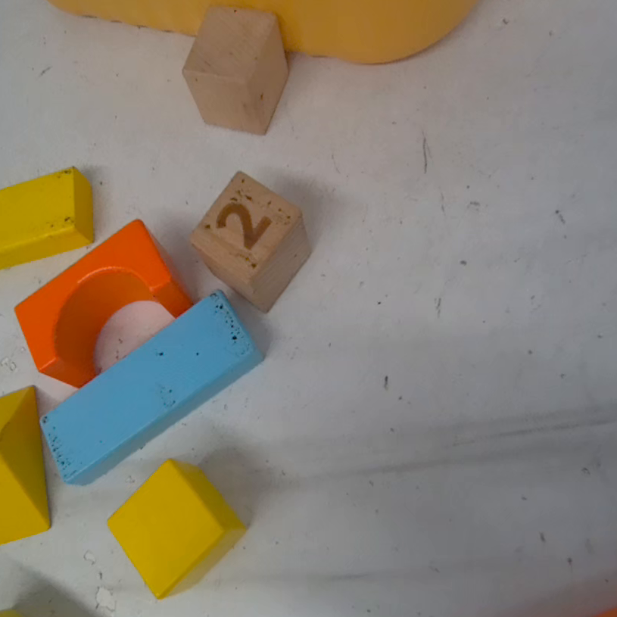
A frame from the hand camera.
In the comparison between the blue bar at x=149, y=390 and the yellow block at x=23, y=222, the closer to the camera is the blue bar.
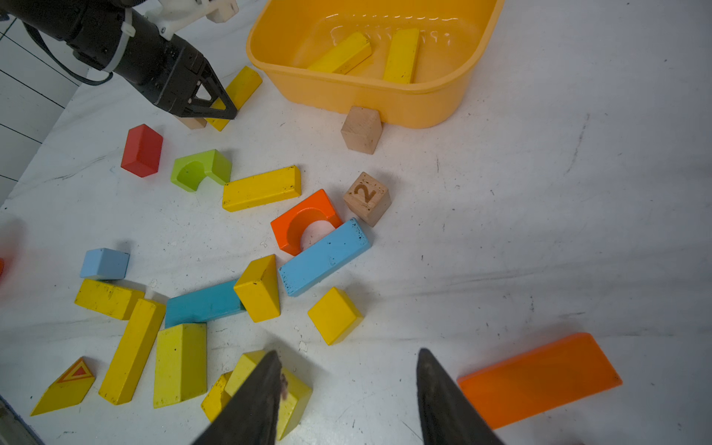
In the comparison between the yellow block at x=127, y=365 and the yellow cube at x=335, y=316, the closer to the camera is the yellow cube.
